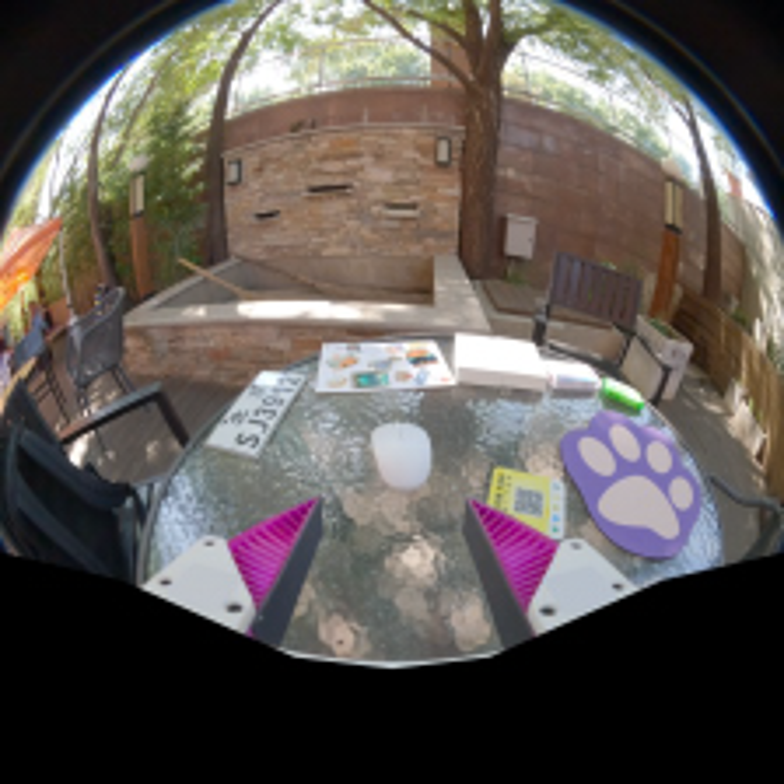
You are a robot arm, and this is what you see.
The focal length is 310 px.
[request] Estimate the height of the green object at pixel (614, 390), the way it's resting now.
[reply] Its top is 2.0 centimetres up.
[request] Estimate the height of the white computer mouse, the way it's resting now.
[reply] It stands 2.9 centimetres high.
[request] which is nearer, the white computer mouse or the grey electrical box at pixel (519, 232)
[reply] The white computer mouse is closest.
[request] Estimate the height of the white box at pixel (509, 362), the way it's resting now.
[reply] It's 3.1 centimetres tall.
